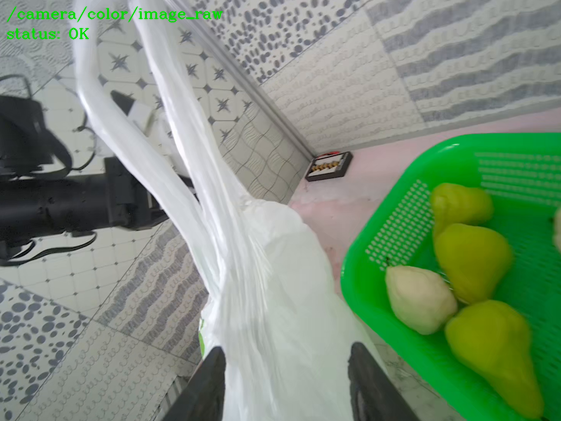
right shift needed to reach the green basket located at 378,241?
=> yep
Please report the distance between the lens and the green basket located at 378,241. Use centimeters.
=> 37.4 centimeters
